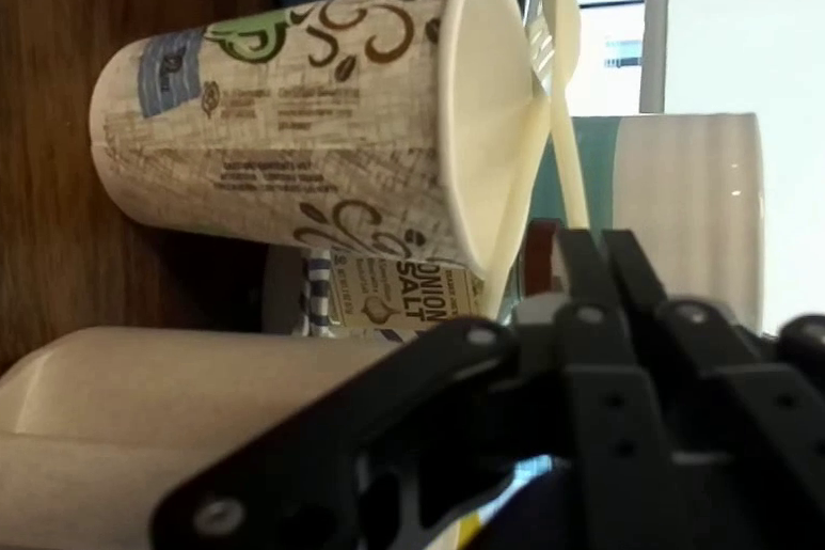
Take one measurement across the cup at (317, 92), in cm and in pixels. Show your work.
True size ≈ 12.7 cm
Edges: (110, 61), (522, 123)
Size in pixels = √((522 - 110)² + (123 - 61)²) = 417 px
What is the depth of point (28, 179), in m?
0.211
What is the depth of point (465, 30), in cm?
19.4
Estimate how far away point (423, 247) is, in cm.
20.5
